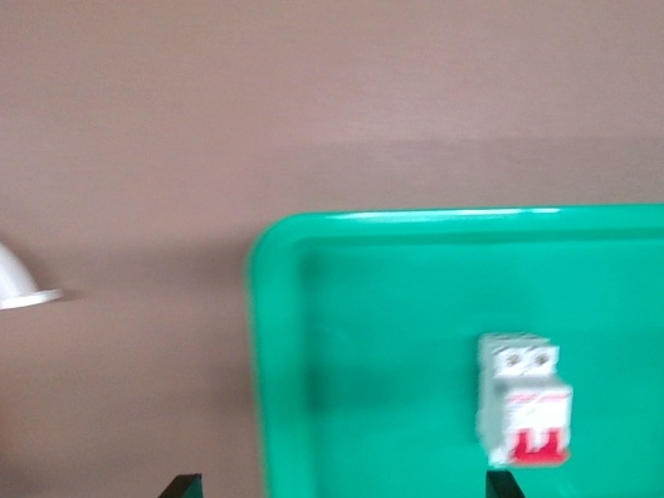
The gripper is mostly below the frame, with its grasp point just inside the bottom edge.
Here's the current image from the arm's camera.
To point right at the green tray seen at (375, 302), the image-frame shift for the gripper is up.
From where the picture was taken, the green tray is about thirty-two centimetres away.
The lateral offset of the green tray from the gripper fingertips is one centimetre to the right.
